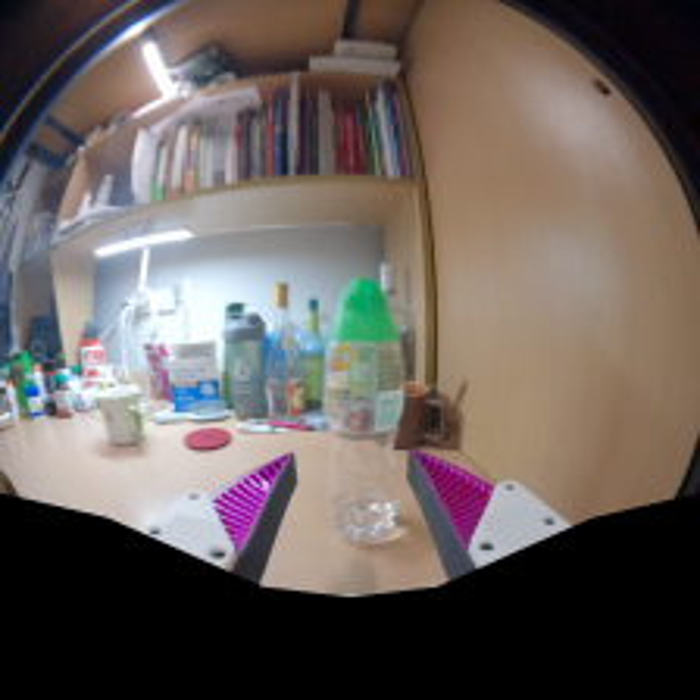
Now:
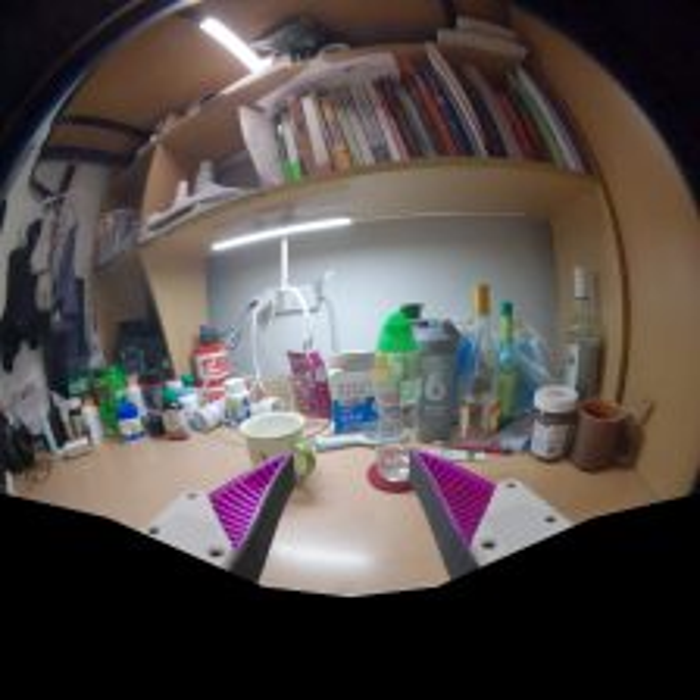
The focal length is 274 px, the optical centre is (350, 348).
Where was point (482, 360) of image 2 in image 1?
[280, 346]
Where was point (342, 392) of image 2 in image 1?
[177, 376]
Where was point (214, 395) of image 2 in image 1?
[91, 381]
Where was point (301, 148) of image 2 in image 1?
[166, 173]
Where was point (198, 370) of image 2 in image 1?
[81, 360]
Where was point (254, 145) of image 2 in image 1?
[138, 167]
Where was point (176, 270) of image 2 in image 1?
[73, 271]
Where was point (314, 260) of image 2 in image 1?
[175, 267]
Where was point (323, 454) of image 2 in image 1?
[158, 427]
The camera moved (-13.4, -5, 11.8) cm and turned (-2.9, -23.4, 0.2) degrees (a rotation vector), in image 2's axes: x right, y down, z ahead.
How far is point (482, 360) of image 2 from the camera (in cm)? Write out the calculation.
Same point in image 1: (280, 346)
Lens distortion: too large to triangulate
Estimated depth ≈ 41.0 cm
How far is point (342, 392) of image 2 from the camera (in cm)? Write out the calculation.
Same point in image 1: (177, 376)
Lens distortion: too large to triangulate
Estimated depth ≈ 52.4 cm
